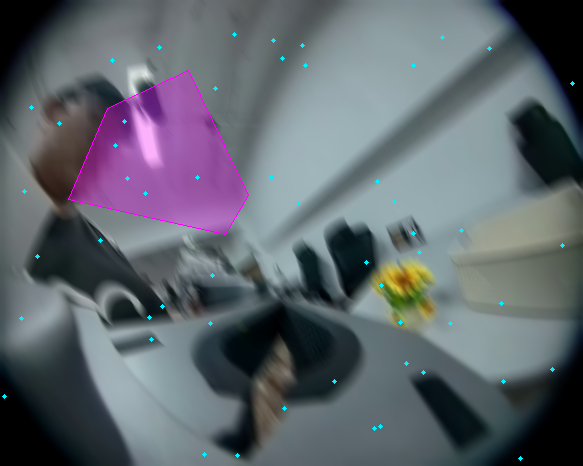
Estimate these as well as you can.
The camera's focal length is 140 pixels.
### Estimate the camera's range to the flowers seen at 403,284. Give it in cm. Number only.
26

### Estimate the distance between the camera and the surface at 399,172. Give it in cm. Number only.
76

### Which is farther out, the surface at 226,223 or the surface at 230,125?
surface at 226,223

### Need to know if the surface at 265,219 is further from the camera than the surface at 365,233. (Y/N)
Y.

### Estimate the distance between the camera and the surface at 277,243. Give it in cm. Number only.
233

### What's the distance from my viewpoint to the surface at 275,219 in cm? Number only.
194

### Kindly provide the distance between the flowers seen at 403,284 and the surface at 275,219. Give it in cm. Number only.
176

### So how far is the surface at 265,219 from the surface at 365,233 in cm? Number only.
154

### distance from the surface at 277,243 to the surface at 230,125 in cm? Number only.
194

